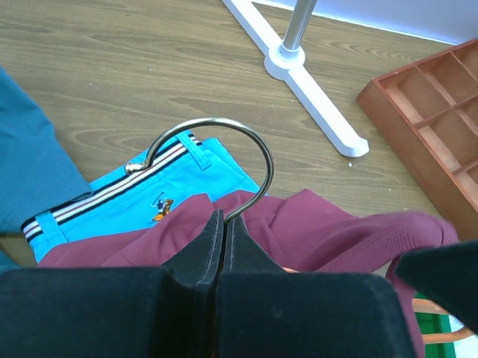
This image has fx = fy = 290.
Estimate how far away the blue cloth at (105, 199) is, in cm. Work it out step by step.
Physical size: about 22.5 cm
Endpoints: (22, 227), (231, 158)
Size in the image = sqrt((231 - 22)^2 + (227 - 158)^2) = 220 px
Depth = focal length * physical size / size in the image = 290 * 22.5 / 220 = 29.7 cm
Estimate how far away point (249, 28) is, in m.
0.463
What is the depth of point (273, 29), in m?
0.490
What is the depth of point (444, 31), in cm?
55.0
